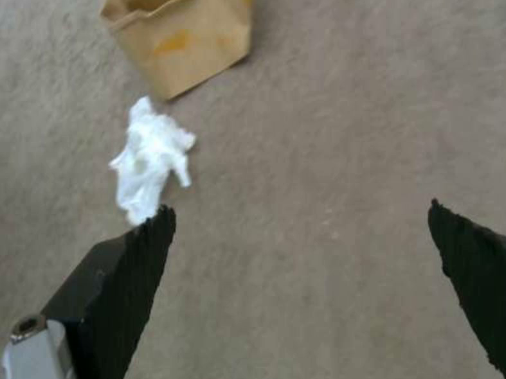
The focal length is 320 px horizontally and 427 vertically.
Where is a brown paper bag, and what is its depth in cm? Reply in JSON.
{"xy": [182, 35], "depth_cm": 35.4}
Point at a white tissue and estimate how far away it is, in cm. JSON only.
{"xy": [159, 144], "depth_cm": 35.4}
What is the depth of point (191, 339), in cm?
33.2
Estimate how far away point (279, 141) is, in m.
0.340
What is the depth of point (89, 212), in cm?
39.2
